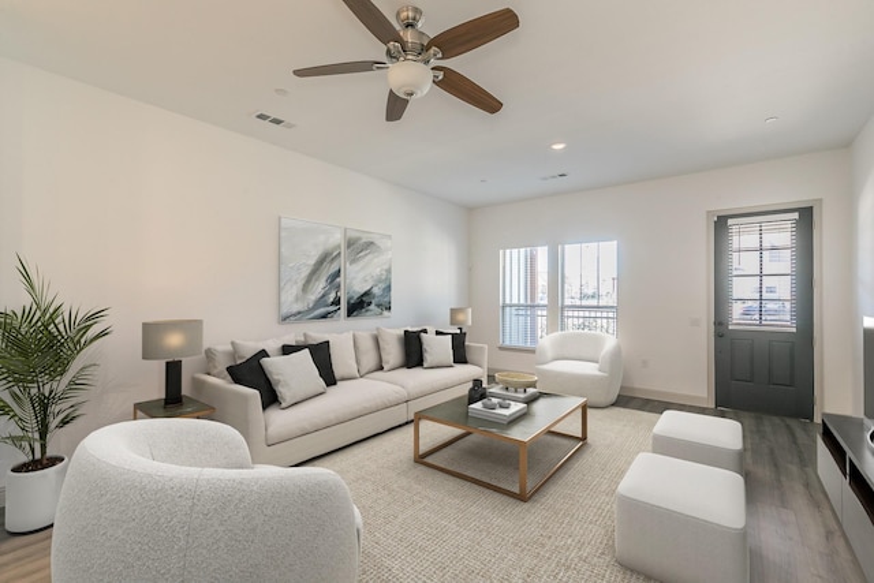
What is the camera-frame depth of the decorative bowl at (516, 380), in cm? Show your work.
Opposite edges: (494, 378), (537, 381)
Real span parallel to the image plane: about 37.4 cm
Apparent span = sqrt((537 - 494)^2 + (381 - 378)^2) = 43 px
Focal length: about 390 px
Distance from the camera = focal length * real span / apparent span = 390 * 37.4 / 43 = 339.2 cm
